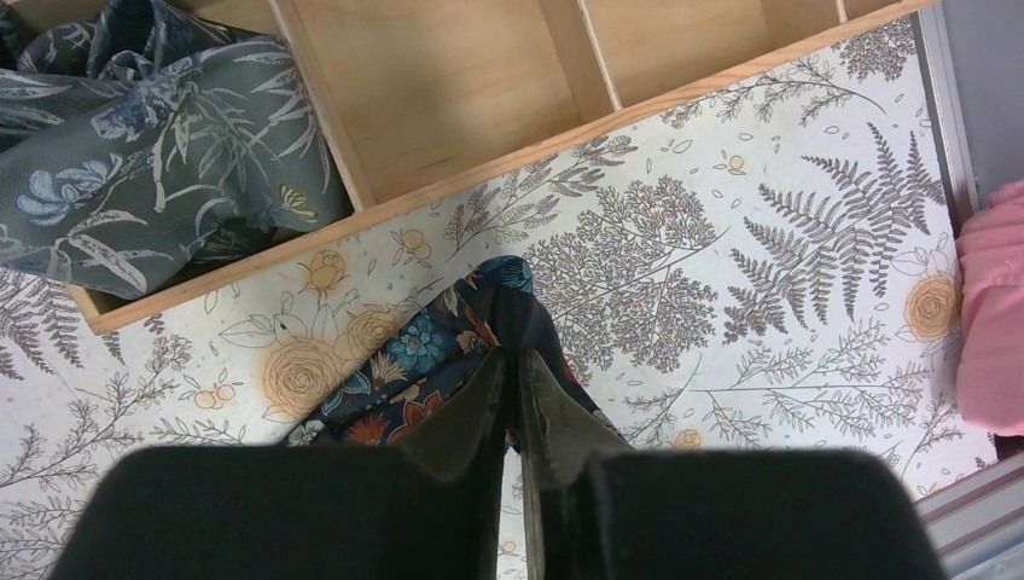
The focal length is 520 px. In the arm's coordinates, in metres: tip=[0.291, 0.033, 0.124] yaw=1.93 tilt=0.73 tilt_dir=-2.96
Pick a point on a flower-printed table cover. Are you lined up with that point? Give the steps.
Flower-printed table cover: at (731, 235)
Going straight down, the gripper lands at: (514, 360)
Gap right in the picture ≈ 0.138 m
Gap up in the picture ≈ 0.029 m
Picture right, in the arm's axes = (cos(yaw), sin(yaw)) = (cos(1.93), sin(1.93)) = (-0.352, 0.936)
Picture up, in the arm's axes = (-sin(yaw), cos(yaw)) = (-0.936, -0.352)
Move = gap right × picture right + gap up × picture up = 0.138 × (-0.352, 0.936) + 0.029 × (-0.936, -0.352) = (-0.076, 0.119) m
Goal = tip + move = (0.291, 0.033) + (-0.076, 0.119) = (0.215, 0.152) m
Distance to move = √((-0.076)² + 0.119²) = 0.141 m
Lined up (within 0.02 m)? 0.141 ≥ 0.02, so no
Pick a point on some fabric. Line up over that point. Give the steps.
Fabric: at (164, 160)
Going straight down, the gripper lands at: (514, 360)
Gap right in the picture ≈ -0.114 m
Gap up in the picture ≈ 0.061 m
Picture right, in the arm's axes = (cos(yaw), sin(yaw)) = (cos(1.93), sin(1.93)) = (-0.352, 0.936)
Picture up, in the arm's axes = (-sin(yaw), cos(yaw)) = (-0.936, -0.352)
Move = gap right × picture right + gap up × picture up = -0.114 × (-0.352, 0.936) + 0.061 × (-0.936, -0.352) = (-0.017, -0.128) m
Goal = tip + move = (0.291, 0.033) + (-0.017, -0.128) = (0.274, -0.095) m
Distance to move = √((-0.017)² + (-0.128)²) = 0.129 m
Lined up already (within 0.02 m)? 0.129 ≥ 0.02, so no
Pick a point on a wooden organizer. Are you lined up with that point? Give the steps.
Wooden organizer: at (460, 87)
Going straight down, the gripper lands at: (514, 360)
Gap right in the picture ≈ -0.008 m
Gap up in the picture ≈ 0.100 m
Picture right, in the arm's axes = (cos(yaw), sin(yaw)) = (cos(1.93), sin(1.93)) = (-0.352, 0.936)
Picture up, in the arm's axes = (-sin(yaw), cos(yaw)) = (-0.936, -0.352)
Move = gap right × picture right + gap up × picture up = -0.008 × (-0.352, 0.936) + 0.100 × (-0.936, -0.352) = (-0.091, -0.043) m
Goal = tip + move = (0.291, 0.033) + (-0.091, -0.043) = (0.200, -0.010) m
Distance to move = √((-0.091)² + (-0.043)²) = 0.101 m
Lined up (within 0.02 m)? 0.101 ≥ 0.02, so no
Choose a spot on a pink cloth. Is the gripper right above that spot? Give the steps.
Pink cloth: at (990, 244)
Going straight down, the gripper lands at: (514, 360)
Gap right in the picture ≈ 0.291 m
Gap up in the picture ≈ 0.022 m
Picture right, in the arm's axes = (cos(yaw), sin(yaw)) = (cos(1.93), sin(1.93)) = (-0.352, 0.936)
Picture up, in the arm's axes = (-sin(yaw), cos(yaw)) = (-0.936, -0.352)
Move = gap right × picture right + gap up × picture up = 0.291 × (-0.352, 0.936) + 0.022 × (-0.936, -0.352) = (-0.123, 0.265) m
Goal = tip + move = (0.291, 0.033) + (-0.123, 0.265) = (0.168, 0.298) m
Distance to move = √((-0.123)² + 0.265²) = 0.292 m
Lined up (within 0.02 m)? 0.292 ≥ 0.02, so no
